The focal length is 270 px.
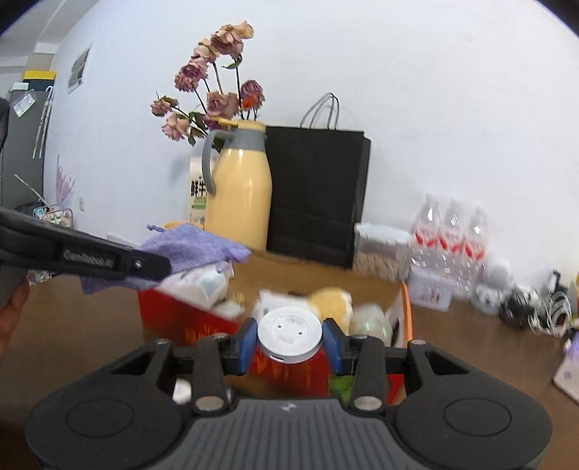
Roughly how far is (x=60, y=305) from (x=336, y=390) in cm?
43.0

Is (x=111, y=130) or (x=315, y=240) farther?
(x=111, y=130)

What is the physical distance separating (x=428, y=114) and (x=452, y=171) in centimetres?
15.3

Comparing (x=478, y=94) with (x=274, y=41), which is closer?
(x=478, y=94)

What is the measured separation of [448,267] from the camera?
546 mm

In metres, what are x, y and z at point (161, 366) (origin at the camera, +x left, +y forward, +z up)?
(0.039, 0.071, -0.032)

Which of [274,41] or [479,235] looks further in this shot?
[274,41]

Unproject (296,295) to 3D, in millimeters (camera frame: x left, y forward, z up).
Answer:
(-11, 486, -64)

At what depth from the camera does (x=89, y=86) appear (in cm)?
108.0

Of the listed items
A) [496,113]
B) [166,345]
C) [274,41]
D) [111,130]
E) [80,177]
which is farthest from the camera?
[80,177]

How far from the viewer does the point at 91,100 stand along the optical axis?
1089 mm

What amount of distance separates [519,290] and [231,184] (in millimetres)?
703

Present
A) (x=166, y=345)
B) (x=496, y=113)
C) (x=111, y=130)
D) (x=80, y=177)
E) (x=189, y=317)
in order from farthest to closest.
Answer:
(x=80, y=177), (x=111, y=130), (x=496, y=113), (x=189, y=317), (x=166, y=345)

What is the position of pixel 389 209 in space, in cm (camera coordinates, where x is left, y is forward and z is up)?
(-24.7, 63.0, 12.8)

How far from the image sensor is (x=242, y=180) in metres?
0.507

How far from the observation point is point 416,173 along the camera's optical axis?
578 millimetres

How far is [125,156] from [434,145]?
1.226m

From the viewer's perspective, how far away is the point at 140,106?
3.000 ft

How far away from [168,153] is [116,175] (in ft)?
1.409

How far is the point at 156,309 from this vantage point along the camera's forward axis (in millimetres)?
302

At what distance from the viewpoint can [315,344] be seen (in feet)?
0.426

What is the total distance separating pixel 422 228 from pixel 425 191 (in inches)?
3.85

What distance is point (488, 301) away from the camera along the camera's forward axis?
1.697ft
